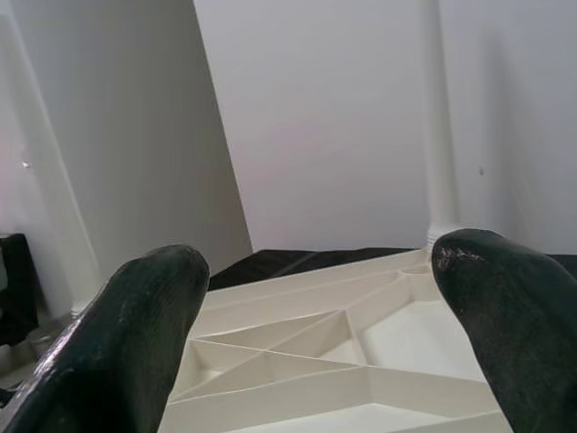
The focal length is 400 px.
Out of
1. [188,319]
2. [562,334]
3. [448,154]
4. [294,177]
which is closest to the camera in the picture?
[562,334]

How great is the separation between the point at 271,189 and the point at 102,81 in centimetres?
43.1

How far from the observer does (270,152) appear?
83.0 centimetres

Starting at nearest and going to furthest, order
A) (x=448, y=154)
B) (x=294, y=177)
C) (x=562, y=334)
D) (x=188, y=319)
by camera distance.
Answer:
1. (x=562, y=334)
2. (x=188, y=319)
3. (x=448, y=154)
4. (x=294, y=177)

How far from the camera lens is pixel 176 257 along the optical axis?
0.086 meters

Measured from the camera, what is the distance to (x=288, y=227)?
0.829 metres

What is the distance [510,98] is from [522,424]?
55.5cm

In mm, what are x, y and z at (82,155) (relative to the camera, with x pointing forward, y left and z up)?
(824, 433, 128)

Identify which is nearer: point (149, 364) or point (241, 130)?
point (149, 364)

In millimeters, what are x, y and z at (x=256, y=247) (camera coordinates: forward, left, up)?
(886, 71, -70)

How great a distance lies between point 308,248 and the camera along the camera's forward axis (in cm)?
80.9

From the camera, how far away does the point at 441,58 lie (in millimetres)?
490

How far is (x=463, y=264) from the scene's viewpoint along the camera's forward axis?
85 mm

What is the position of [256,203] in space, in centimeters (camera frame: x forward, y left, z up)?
(87.1, 7.0, 2.8)

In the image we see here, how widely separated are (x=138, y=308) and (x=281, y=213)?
2.529 ft

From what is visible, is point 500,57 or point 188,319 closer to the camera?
point 188,319

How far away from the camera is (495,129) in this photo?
21.26 inches

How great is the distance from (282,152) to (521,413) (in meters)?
0.764

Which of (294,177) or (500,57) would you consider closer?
(500,57)

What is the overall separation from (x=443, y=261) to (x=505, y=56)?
0.538m

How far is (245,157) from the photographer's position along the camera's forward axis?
0.869 meters

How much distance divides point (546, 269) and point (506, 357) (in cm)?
1.8

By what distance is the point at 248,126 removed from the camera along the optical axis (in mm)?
852
